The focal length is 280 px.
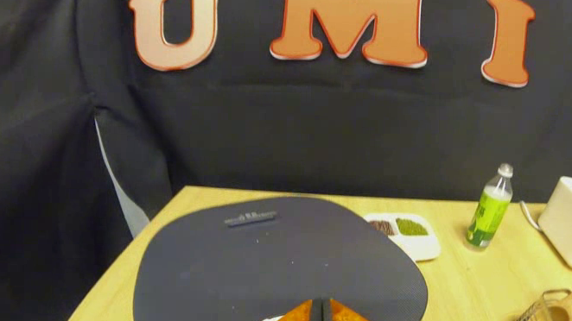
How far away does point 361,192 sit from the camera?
744 millimetres

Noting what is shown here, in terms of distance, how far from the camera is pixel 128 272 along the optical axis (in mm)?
449

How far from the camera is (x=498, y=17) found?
1.459 ft

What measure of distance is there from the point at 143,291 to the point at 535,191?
0.99m

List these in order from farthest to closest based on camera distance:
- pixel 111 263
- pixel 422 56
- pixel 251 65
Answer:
1. pixel 111 263
2. pixel 251 65
3. pixel 422 56

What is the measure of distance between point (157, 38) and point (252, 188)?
58.7cm

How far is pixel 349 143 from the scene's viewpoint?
2.252 feet

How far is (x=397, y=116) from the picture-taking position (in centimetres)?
62.5

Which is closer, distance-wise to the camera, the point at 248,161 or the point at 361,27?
the point at 361,27

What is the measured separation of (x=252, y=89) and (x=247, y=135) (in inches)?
5.68

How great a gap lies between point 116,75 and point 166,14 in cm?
33.9

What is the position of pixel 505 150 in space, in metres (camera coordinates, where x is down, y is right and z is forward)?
(-0.050, 0.598, 0.585)

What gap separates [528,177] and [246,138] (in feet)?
2.79

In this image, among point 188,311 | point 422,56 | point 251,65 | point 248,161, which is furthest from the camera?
point 248,161

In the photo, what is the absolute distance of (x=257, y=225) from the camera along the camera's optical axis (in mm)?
262

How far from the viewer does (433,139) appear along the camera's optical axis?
2.061 ft

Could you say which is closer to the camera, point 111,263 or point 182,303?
point 182,303

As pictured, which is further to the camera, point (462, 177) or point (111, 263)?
point (111, 263)

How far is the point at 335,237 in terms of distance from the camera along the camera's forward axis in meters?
0.24

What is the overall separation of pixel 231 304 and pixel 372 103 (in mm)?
587

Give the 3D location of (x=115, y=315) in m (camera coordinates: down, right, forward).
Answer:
(0.287, -0.308, 0.338)

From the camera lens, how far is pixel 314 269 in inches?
7.73

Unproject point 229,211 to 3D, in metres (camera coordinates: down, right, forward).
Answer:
(0.062, -0.062, 0.288)
